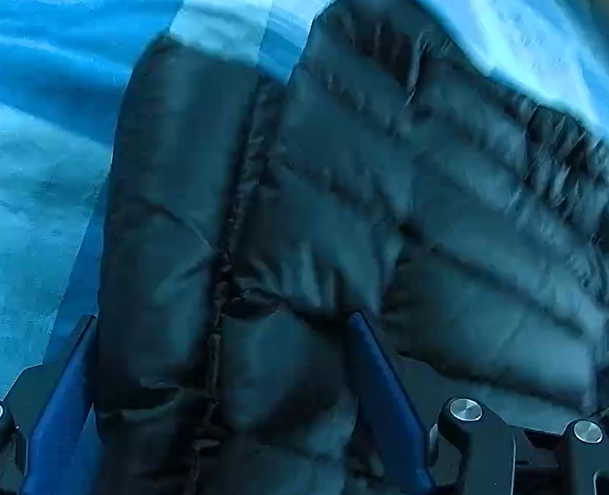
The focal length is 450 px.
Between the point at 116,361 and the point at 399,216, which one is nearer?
the point at 116,361

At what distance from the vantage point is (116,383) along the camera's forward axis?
0.098m

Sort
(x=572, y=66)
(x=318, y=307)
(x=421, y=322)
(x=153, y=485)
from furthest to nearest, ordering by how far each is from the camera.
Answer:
(x=572, y=66) → (x=421, y=322) → (x=318, y=307) → (x=153, y=485)

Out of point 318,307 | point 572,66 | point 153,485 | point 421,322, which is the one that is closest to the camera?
point 153,485

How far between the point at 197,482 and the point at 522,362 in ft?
0.455

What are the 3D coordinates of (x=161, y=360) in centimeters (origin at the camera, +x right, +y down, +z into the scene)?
(-3.4, 2.8, 10.2)

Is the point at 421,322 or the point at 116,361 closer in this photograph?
the point at 116,361

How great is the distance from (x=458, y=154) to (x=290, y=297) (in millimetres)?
105

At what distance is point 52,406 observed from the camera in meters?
0.072

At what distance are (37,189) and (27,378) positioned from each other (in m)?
0.079

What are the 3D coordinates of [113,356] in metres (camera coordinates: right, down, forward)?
(-0.045, 0.027, 0.099)

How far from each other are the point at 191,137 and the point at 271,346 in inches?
2.47

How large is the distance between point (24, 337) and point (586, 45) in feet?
2.895

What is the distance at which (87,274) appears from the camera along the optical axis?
13.2 centimetres

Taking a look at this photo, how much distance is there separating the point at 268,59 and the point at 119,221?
0.135 m

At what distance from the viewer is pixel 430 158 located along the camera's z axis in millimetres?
171

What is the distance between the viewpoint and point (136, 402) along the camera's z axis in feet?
0.323

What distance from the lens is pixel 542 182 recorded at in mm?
209

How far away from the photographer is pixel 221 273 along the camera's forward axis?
4.68 inches

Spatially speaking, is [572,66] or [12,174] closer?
[12,174]

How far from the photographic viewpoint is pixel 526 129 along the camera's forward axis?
20.8 cm

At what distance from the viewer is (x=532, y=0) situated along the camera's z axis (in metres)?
0.550

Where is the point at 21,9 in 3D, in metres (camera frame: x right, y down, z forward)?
(-0.119, -0.102, 0.145)
